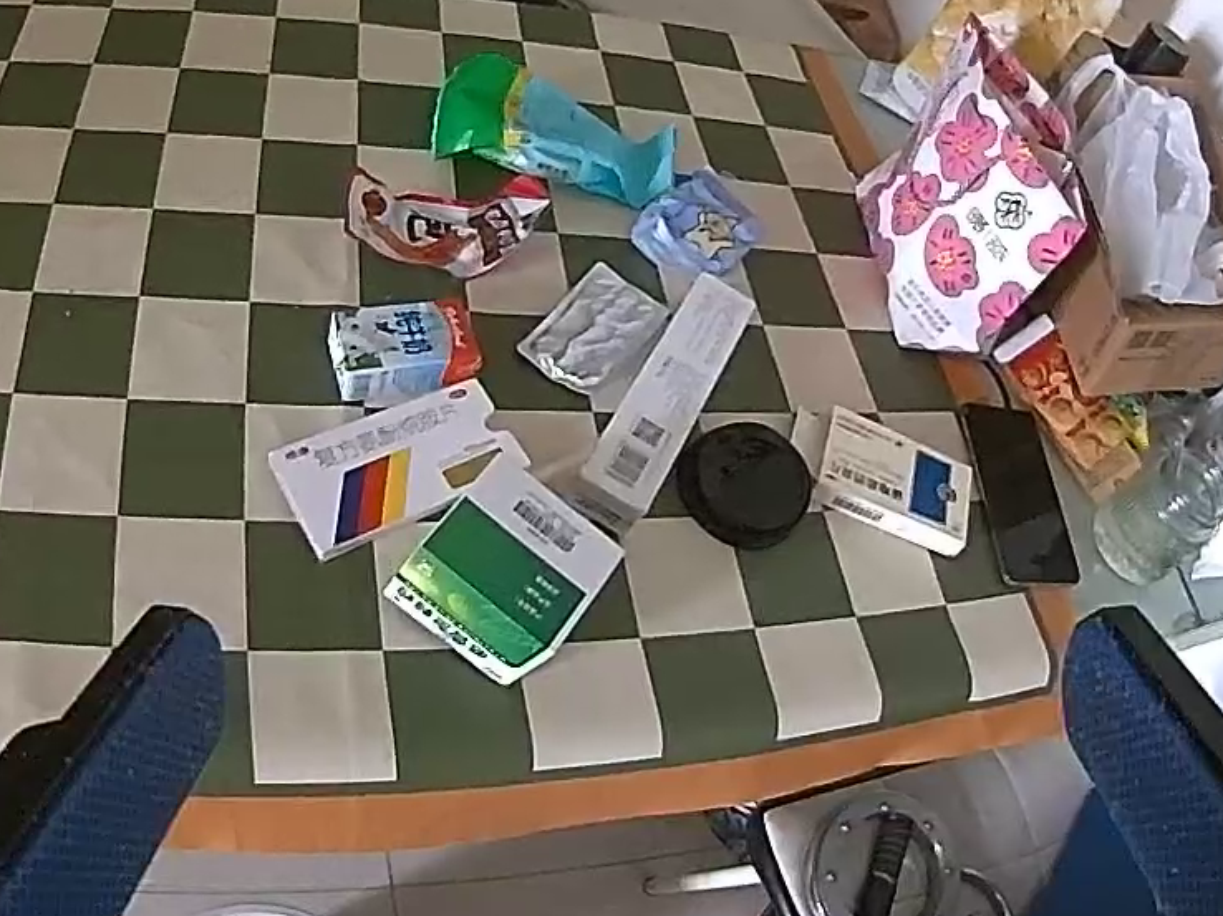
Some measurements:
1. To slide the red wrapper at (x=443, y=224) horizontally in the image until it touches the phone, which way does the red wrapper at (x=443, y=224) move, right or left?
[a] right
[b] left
[a] right
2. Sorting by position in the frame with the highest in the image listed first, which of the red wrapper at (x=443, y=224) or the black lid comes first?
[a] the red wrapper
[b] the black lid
[a] the red wrapper
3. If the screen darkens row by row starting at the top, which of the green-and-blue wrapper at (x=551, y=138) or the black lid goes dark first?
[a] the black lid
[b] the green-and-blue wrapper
[b] the green-and-blue wrapper
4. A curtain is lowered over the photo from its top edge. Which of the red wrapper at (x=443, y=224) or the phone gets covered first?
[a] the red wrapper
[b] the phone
[a] the red wrapper
